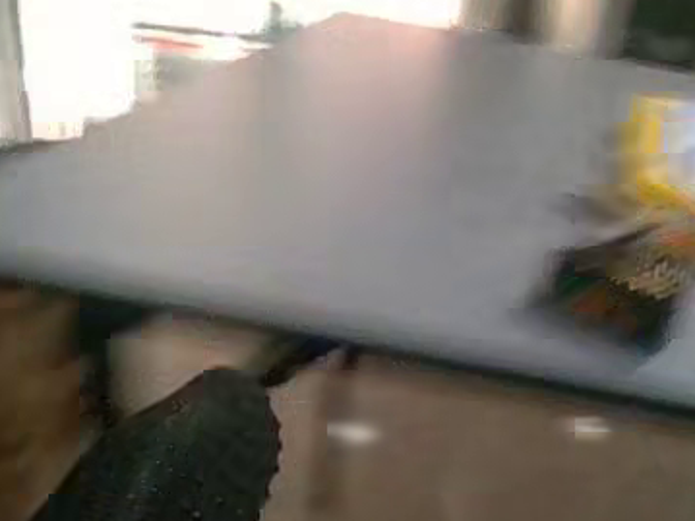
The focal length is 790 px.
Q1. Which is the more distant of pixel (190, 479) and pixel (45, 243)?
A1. Pixel (45, 243)

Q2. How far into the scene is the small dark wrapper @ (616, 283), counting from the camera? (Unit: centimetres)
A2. 29.7 cm

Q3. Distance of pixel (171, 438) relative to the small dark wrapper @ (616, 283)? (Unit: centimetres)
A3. 25.1 cm

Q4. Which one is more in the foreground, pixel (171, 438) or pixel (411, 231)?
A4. Pixel (171, 438)

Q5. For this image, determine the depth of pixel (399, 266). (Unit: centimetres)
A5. 33.4 cm

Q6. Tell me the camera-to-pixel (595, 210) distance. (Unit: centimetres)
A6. 41.5 cm

